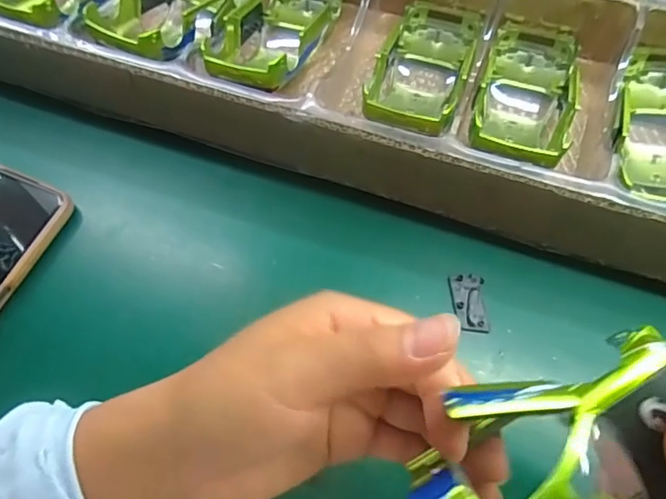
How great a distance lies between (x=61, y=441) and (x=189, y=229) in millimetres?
160

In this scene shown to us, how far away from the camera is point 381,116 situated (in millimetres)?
296

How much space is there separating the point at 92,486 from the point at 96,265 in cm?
16.4

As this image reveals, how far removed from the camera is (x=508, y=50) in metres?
0.369

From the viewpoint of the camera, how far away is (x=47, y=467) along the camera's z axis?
0.559 feet

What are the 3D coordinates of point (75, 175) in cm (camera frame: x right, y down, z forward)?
(-16.8, -4.8, 33.4)

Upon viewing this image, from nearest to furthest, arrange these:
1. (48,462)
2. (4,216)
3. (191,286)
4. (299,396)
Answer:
1. (299,396)
2. (48,462)
3. (191,286)
4. (4,216)

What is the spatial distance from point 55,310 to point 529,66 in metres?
0.339

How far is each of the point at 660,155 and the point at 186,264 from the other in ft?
0.956

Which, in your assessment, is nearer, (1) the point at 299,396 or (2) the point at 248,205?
(1) the point at 299,396

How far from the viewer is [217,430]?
15.5 cm

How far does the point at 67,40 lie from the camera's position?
1.027ft

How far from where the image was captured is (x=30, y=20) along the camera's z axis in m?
0.329

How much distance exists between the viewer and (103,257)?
1.005 feet

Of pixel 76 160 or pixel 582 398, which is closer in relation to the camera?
pixel 582 398

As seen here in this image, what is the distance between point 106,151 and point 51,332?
0.421 ft

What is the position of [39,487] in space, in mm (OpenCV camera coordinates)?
(-100, 81, 168)

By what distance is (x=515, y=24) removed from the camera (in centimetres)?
36.6

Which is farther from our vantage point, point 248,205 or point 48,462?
point 248,205

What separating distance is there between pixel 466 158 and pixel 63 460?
0.751 feet

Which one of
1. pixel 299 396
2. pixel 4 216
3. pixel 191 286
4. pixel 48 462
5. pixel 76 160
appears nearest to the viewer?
pixel 299 396

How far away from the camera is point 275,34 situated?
389 mm

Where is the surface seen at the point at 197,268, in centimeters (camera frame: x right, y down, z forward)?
(-8.1, 1.2, 30.7)
